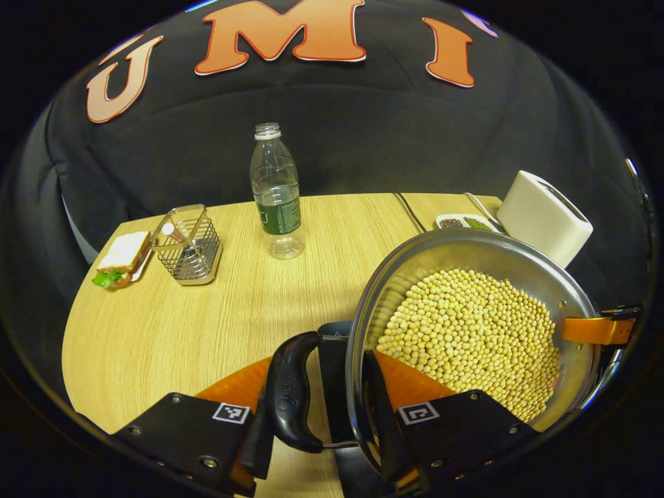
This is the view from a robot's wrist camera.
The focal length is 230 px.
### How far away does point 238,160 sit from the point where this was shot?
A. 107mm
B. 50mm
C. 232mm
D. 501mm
D. 501mm

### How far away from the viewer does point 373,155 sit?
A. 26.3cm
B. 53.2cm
B. 53.2cm

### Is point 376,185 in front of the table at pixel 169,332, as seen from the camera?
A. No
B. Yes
A. No

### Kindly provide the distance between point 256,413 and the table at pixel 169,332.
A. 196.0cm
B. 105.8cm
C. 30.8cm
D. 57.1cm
C. 30.8cm

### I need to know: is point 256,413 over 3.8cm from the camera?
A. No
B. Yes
B. Yes

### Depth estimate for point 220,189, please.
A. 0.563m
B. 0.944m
A. 0.563m

